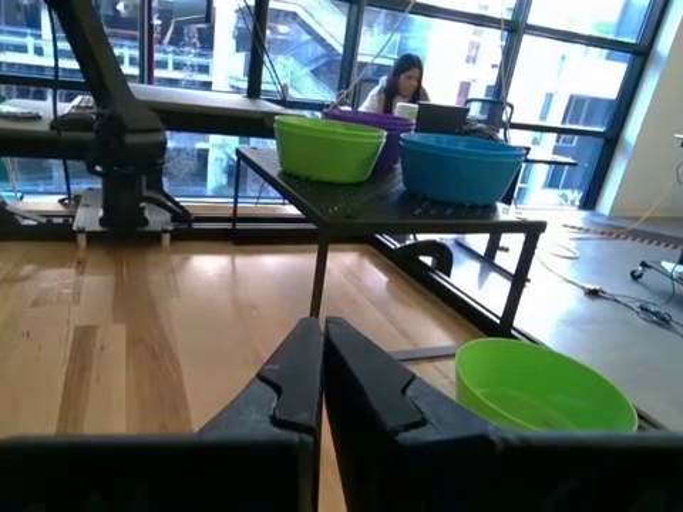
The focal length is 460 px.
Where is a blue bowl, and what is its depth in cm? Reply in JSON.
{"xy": [454, 175], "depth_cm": 42.8}
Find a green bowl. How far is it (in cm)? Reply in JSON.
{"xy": [527, 388], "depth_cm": 38.6}
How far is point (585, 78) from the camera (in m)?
4.138
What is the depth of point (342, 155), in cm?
45.3
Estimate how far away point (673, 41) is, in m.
4.106
